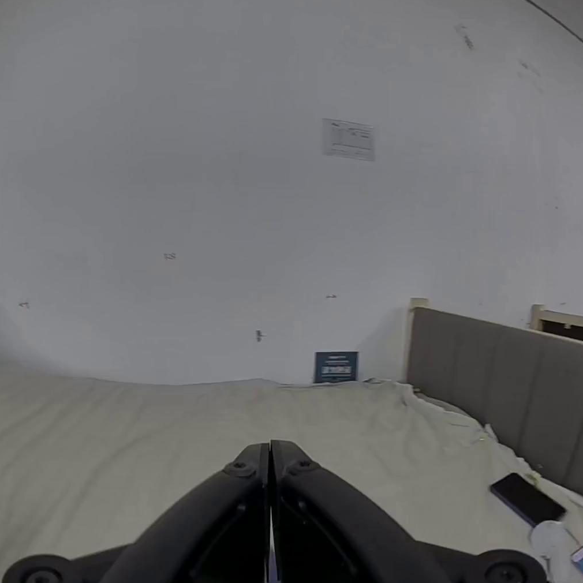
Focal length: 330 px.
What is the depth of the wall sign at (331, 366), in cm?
135.1
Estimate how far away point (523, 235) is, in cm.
133.3
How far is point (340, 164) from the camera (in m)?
1.20
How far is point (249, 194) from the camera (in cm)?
116.9
